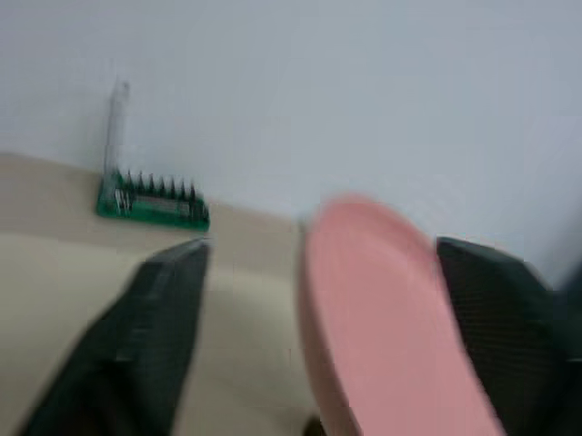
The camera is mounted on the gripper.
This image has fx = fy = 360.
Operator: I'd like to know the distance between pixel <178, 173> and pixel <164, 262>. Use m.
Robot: 0.524m
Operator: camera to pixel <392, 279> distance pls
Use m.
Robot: 0.242m
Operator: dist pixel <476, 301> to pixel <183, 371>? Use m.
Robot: 0.068m
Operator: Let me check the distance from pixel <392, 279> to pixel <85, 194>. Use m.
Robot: 0.419m
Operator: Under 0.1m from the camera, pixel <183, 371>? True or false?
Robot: true
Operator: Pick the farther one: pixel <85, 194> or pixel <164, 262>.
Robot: pixel <85, 194>
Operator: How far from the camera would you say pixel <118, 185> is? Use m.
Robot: 0.502m
